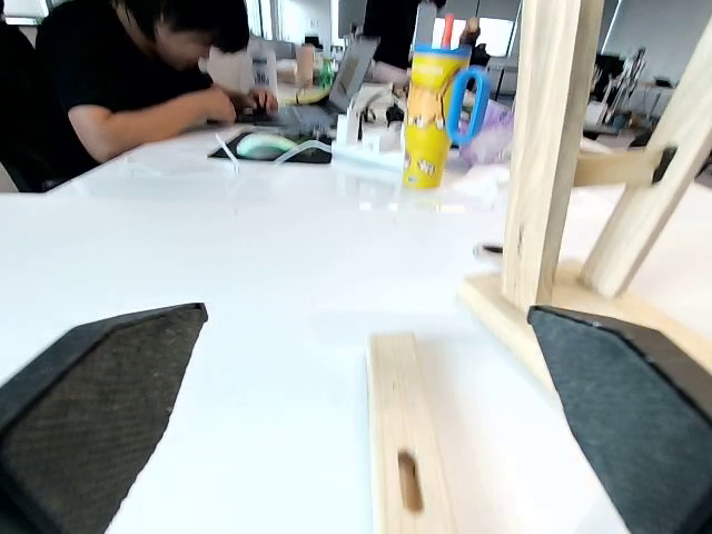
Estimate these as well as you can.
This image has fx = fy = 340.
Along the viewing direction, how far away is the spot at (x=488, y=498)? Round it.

7in.

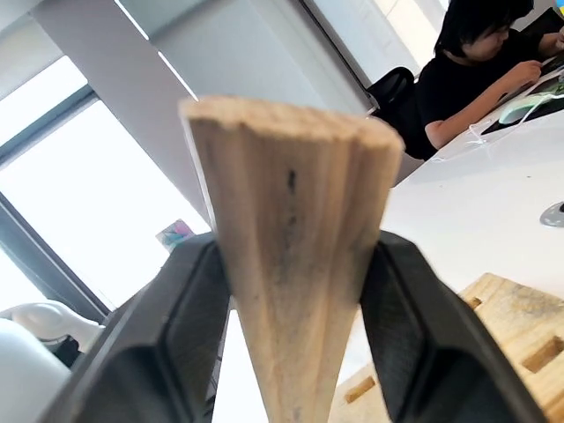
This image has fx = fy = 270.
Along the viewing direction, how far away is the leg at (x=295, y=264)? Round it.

3in.

